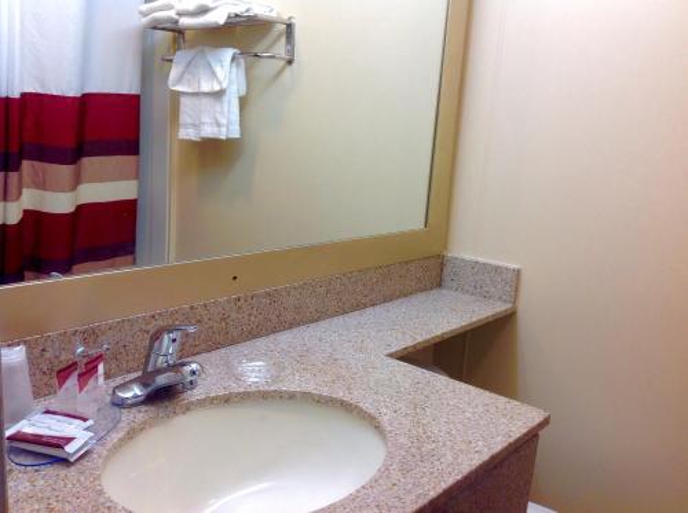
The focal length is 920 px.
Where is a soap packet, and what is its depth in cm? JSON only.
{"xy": [52, 435], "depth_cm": 113.2}
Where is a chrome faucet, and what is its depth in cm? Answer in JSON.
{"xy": [160, 369], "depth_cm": 127.8}
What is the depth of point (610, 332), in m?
1.63
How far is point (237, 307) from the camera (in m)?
1.46
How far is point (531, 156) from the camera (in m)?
1.69
